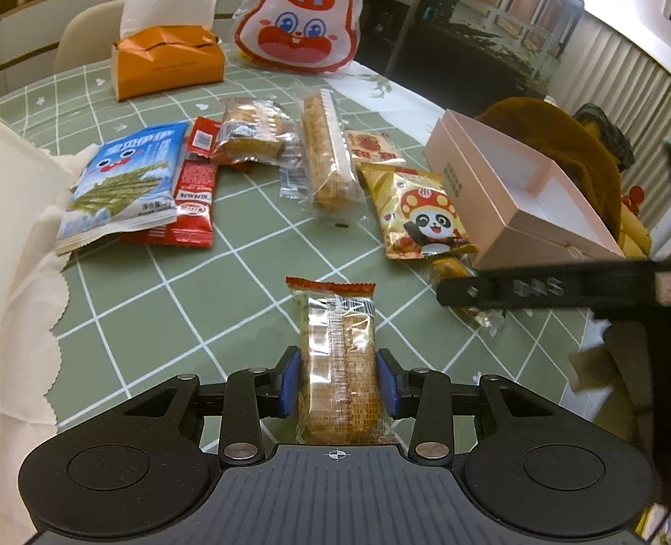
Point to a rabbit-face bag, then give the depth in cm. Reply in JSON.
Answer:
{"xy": [298, 31], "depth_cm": 40.4}

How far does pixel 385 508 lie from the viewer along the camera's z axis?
4.4 centimetres

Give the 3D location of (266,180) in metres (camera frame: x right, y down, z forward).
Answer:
(-0.057, -0.076, 0.257)

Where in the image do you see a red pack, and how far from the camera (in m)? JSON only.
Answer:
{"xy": [191, 195], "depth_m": 0.209}

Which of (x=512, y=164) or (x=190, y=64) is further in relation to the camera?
(x=512, y=164)

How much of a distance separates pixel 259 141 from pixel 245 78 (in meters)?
0.25

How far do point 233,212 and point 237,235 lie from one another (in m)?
0.02

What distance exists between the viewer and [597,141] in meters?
0.56

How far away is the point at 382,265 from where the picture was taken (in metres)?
0.23

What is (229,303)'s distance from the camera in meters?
0.18

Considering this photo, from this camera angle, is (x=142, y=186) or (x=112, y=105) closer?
(x=142, y=186)

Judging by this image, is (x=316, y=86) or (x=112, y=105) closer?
(x=112, y=105)

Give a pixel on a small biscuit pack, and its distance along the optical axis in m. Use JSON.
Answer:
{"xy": [252, 131], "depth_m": 0.239}

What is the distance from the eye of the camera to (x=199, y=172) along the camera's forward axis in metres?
0.23

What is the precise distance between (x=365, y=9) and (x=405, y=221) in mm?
2511

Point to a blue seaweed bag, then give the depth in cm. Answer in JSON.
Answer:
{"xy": [122, 183], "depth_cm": 17.8}

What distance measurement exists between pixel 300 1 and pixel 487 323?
0.51m

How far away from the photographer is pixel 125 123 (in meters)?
0.27

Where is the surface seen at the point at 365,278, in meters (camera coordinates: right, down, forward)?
(0.020, 0.004, 0.219)

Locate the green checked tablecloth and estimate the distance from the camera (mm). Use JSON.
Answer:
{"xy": [183, 295], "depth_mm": 173}

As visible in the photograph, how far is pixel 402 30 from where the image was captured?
177.6cm

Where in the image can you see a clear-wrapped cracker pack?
(337, 351)

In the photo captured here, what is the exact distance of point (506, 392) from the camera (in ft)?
0.27
